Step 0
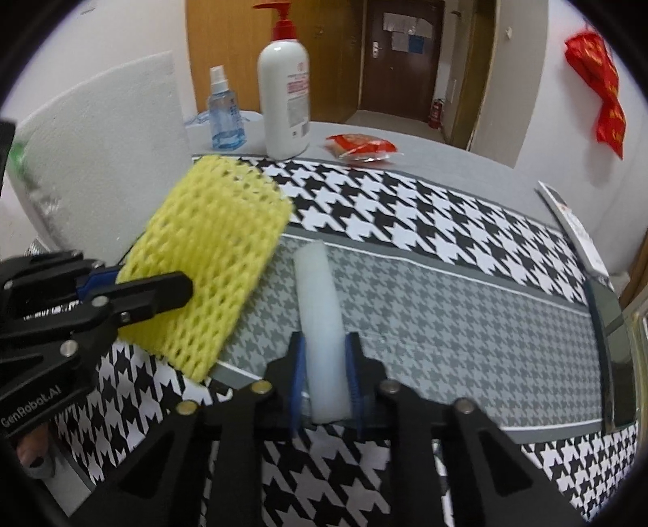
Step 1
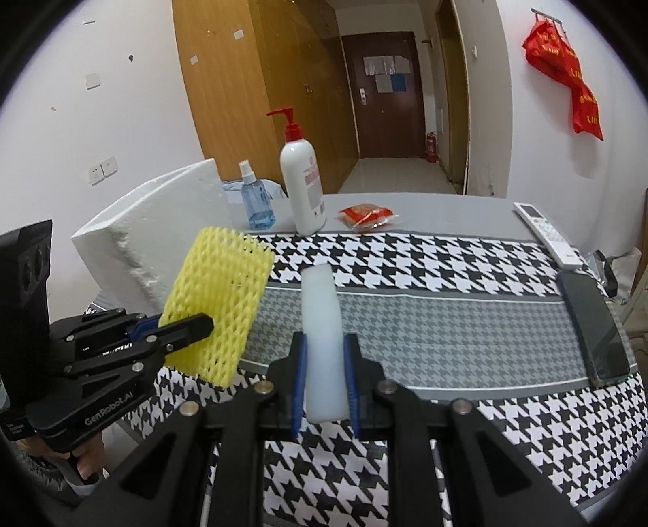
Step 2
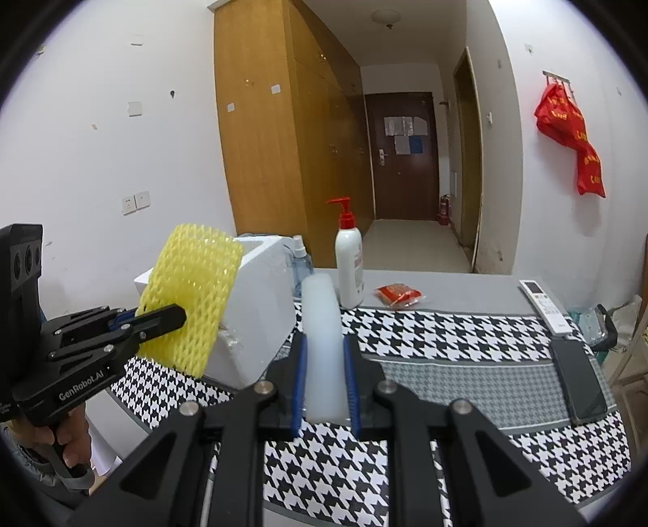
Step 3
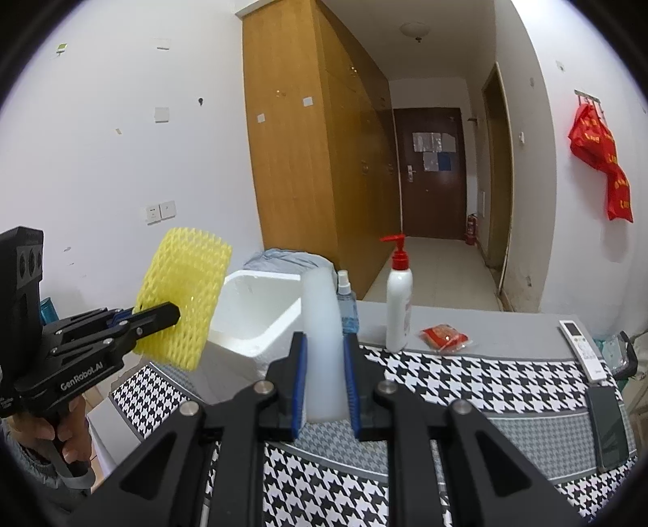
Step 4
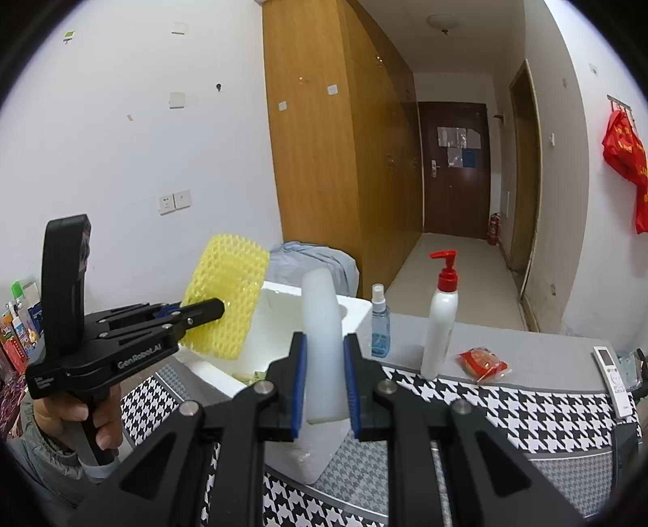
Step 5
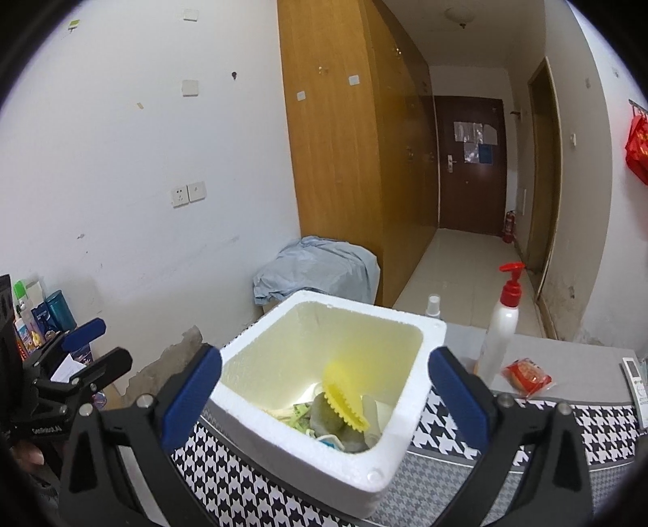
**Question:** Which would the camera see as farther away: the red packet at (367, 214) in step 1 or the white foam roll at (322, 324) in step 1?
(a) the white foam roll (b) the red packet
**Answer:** b

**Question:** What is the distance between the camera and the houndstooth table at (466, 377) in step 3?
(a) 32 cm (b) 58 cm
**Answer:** a

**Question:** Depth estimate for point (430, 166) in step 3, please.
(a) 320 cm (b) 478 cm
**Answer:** a

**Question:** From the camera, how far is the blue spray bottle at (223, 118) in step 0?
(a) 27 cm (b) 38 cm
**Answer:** a

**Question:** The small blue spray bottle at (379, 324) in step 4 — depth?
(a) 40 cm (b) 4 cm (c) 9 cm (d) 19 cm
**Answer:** a

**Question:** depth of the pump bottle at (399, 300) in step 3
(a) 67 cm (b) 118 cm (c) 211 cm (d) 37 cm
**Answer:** d

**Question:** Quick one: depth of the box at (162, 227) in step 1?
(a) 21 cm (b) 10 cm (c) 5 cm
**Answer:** a

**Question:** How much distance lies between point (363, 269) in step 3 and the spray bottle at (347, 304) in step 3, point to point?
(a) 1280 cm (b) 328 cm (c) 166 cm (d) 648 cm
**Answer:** c

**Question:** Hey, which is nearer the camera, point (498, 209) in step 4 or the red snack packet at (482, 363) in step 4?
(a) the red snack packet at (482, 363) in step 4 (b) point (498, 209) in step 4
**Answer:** a

